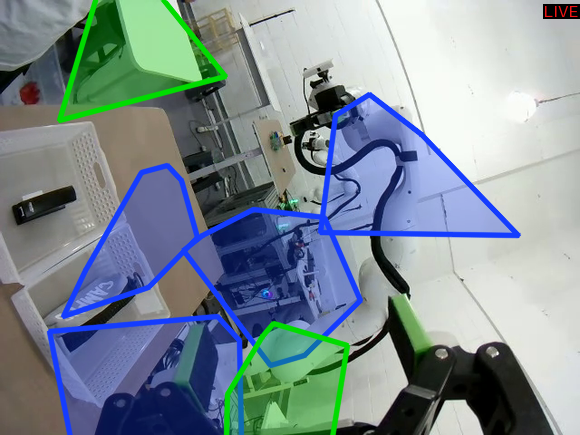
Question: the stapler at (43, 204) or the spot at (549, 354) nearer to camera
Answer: stapler at (43, 204)

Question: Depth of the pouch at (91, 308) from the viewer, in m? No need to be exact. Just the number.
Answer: 0.5

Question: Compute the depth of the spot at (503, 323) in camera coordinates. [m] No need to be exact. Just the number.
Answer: 3.0

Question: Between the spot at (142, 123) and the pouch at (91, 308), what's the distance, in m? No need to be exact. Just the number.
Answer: 0.6

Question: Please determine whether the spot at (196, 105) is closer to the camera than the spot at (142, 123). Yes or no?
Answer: No.

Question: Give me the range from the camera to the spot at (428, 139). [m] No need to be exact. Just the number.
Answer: 3.7

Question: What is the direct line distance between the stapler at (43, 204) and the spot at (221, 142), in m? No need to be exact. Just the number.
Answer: 3.8

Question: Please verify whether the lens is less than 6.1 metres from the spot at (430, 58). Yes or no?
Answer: Yes.

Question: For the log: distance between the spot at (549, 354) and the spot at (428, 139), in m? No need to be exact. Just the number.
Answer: 2.8

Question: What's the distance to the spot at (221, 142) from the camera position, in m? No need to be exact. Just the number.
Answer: 4.1

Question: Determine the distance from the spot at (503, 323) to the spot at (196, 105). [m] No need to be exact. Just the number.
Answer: 4.3

